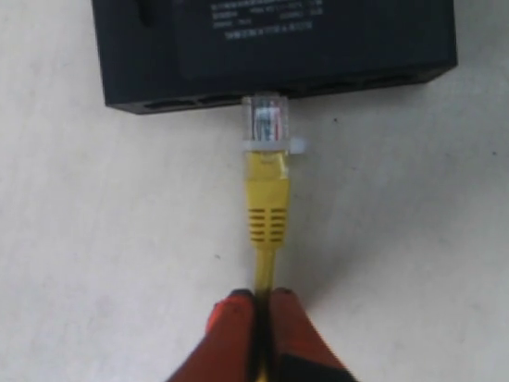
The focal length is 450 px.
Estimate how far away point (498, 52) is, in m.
0.121
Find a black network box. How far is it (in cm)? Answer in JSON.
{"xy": [175, 55], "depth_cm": 10.5}
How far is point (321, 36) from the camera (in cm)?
10.2
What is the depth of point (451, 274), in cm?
12.7
